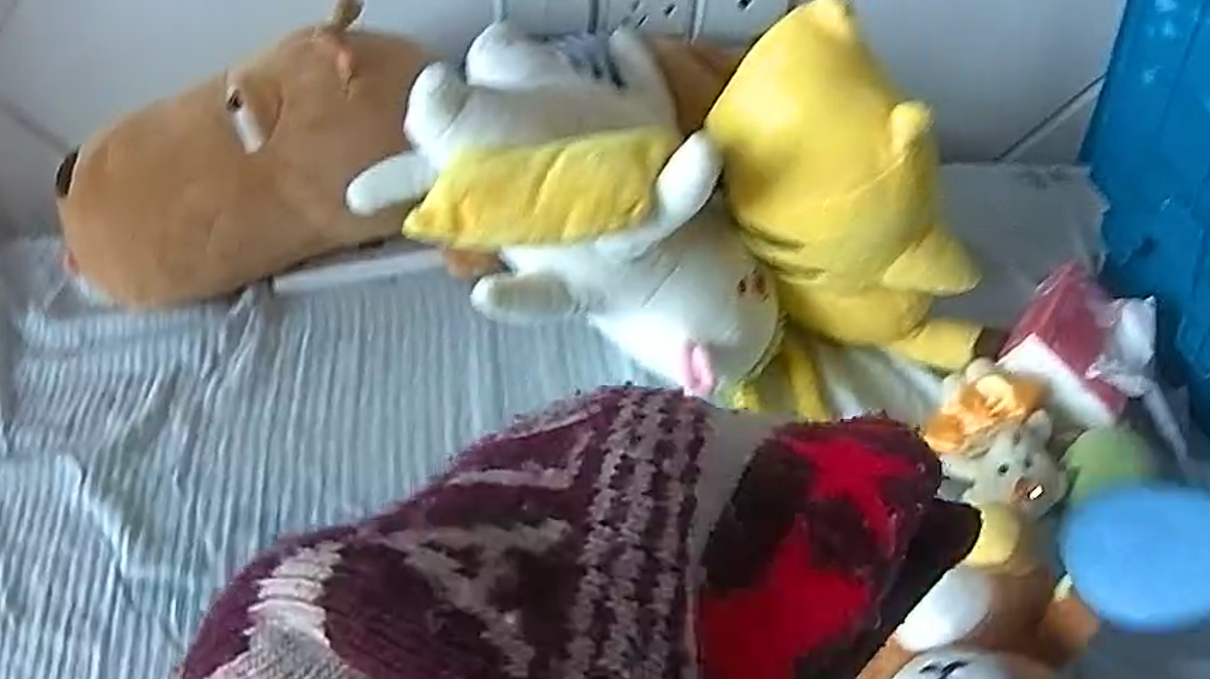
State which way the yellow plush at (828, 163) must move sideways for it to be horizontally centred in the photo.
Left
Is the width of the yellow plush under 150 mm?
Yep
